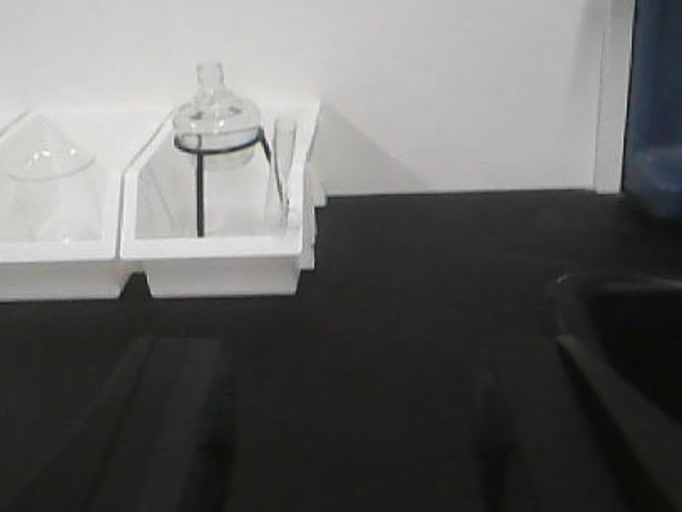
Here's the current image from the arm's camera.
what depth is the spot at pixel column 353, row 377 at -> 24.2 inches
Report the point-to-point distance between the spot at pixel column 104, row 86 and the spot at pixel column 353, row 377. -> 17.4 inches
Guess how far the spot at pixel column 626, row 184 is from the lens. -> 33.0 inches
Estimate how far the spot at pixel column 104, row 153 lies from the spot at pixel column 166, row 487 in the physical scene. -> 32.1 inches
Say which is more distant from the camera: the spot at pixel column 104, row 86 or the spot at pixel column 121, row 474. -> The spot at pixel column 104, row 86
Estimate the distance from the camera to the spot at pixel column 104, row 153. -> 33.8 inches
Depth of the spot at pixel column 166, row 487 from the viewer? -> 3.5 inches
